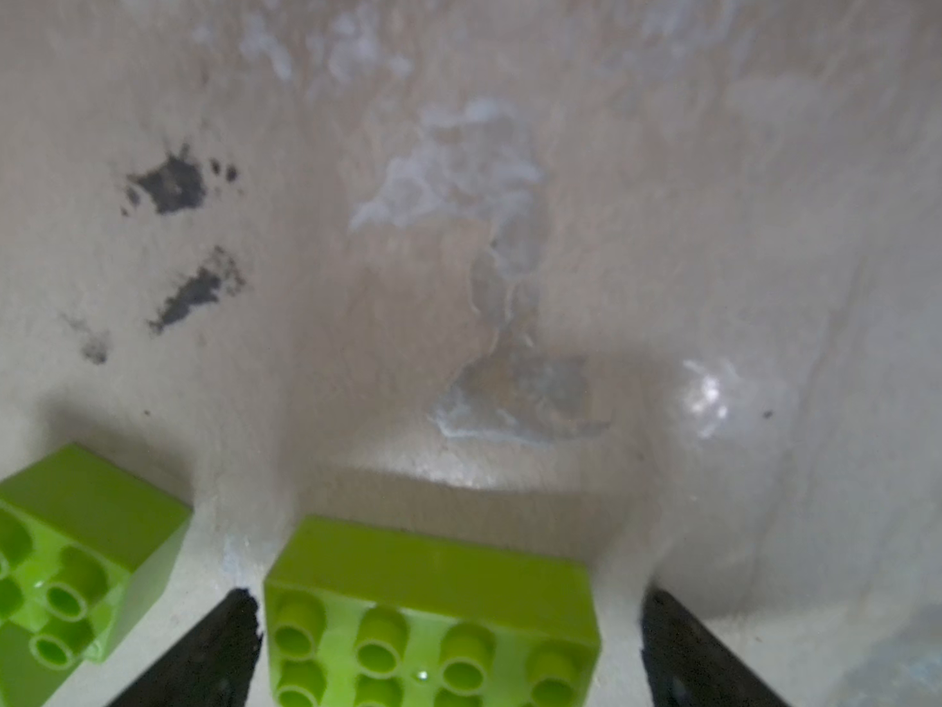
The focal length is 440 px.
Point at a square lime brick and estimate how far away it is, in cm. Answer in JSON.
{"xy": [442, 636], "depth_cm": 8.1}
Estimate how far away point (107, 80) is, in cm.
7.3
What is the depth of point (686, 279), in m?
0.073
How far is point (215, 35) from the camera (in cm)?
6.9
